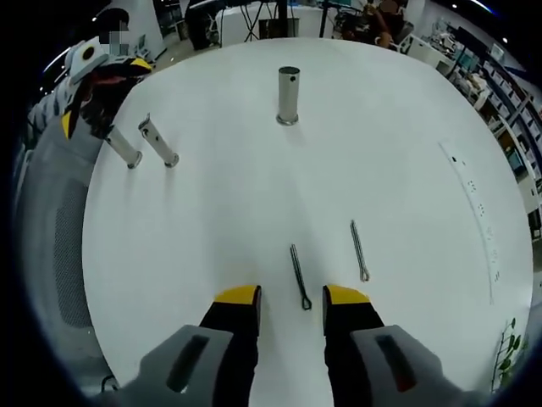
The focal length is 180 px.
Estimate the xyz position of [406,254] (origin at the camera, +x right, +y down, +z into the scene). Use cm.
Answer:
(11.0, 4.2, 12.9)

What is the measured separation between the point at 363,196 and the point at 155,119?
0.963ft

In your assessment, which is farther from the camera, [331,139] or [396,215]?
[331,139]

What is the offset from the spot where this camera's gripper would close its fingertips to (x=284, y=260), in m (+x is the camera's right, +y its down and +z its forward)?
(-0.003, -0.022, 0.004)

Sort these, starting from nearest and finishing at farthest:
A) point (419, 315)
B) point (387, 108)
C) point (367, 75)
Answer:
point (419, 315) < point (387, 108) < point (367, 75)

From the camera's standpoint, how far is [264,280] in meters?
0.124

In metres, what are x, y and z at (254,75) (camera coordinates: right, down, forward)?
(-0.045, -0.206, 0.225)

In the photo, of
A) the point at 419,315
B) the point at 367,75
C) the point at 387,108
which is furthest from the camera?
the point at 367,75

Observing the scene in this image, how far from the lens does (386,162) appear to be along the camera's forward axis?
164 millimetres

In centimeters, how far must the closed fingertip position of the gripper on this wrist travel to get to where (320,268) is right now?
2.9

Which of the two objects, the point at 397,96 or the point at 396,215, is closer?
the point at 396,215

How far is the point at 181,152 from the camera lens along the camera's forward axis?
0.551 feet

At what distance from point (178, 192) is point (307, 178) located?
122mm

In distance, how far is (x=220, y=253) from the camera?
13.1 cm

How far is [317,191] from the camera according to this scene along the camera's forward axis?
0.150m

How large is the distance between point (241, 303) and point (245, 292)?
0.012m

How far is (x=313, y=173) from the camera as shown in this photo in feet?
0.515

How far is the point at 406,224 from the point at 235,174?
0.166 m

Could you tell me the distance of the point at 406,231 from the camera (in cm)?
13.7

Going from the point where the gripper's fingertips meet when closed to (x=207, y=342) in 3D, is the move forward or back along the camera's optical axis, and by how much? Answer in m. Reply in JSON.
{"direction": "back", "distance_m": 0.076}

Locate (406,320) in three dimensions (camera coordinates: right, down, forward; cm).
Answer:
(11.0, 10.0, 10.7)

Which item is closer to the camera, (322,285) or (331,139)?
(322,285)

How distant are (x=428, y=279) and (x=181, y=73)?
51.8 centimetres

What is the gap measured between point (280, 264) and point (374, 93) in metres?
0.279

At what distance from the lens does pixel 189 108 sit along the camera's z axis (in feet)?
0.652

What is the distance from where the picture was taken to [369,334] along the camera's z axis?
5.4cm

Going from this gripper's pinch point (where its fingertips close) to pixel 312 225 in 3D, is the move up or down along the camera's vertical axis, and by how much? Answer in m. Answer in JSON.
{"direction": "up", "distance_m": 0.048}
